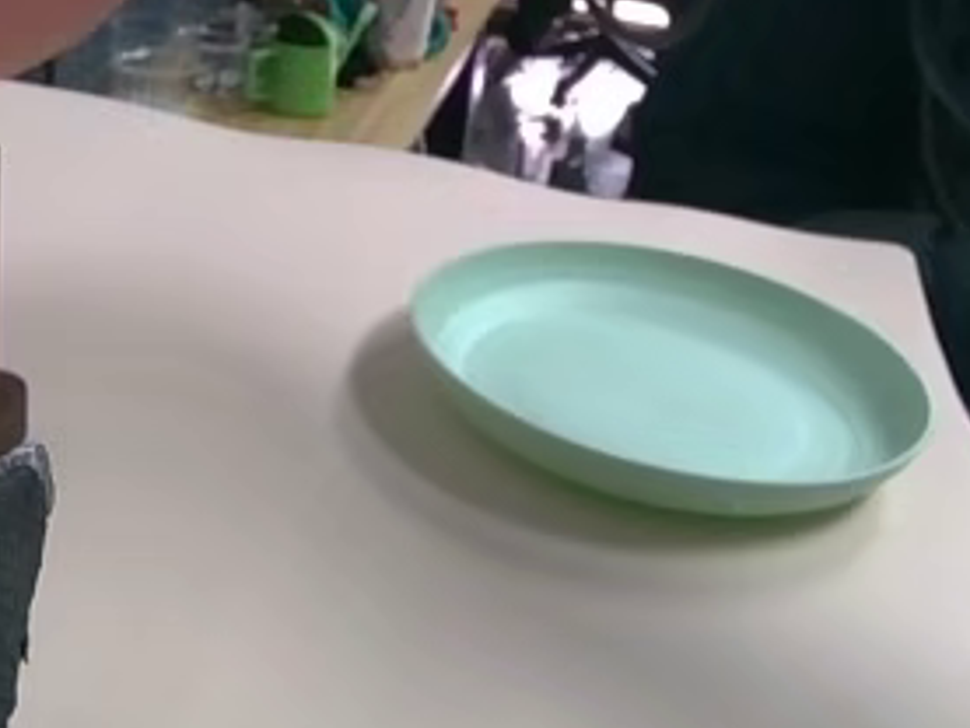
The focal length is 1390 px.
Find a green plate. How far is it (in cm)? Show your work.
Pixel: (656, 376)
Opposite edges: (414, 316), (923, 443)
Size in the image = √((923 - 414)² + (443 - 316)²) = 525 px
Real size ≈ 18.3 cm
Depth = focal length × real size / size in the image = 1390 × 18.3 / 525 = 48.5 cm
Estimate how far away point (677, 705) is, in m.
0.350
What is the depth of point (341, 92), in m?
1.234
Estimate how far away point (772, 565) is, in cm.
41.5
